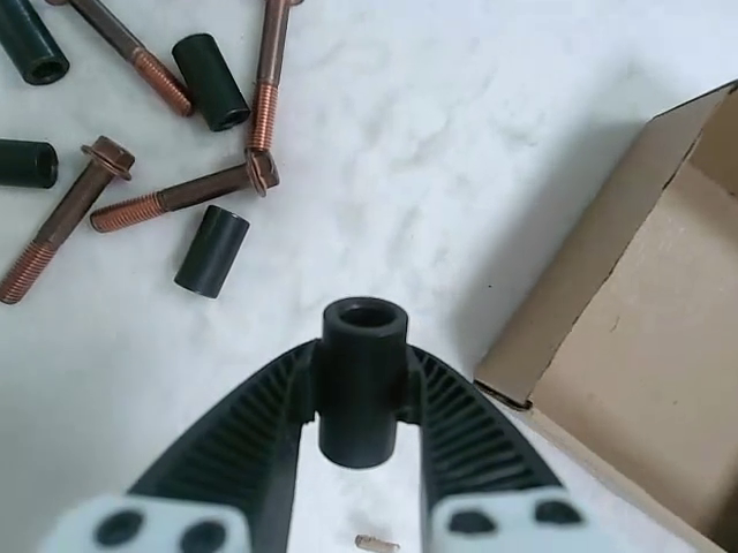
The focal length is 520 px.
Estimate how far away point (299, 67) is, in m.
0.220
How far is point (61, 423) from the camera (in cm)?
20.6
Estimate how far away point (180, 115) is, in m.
0.210
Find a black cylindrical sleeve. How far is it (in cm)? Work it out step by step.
Location: (363, 398)
Edges: (362, 297), (362, 468)
Apparent span = 468 - 297 = 171 px
Real span ≈ 4.1 cm
Depth = focal length · real span / apparent span = 520 · 4.1 / 171 = 12.5 cm
